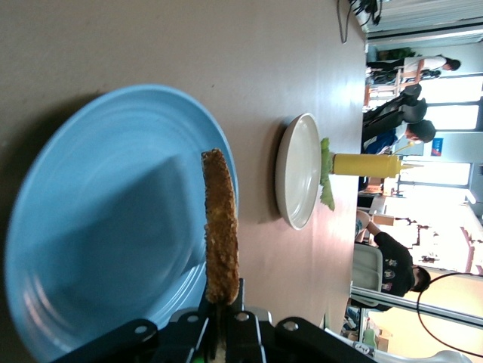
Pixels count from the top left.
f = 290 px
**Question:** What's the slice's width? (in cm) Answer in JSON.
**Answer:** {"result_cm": 1.4}

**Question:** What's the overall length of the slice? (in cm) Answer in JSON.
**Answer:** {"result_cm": 7.4}

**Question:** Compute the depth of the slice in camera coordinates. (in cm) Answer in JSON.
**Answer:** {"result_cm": 12.6}

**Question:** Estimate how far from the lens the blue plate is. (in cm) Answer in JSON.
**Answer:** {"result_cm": 18.6}

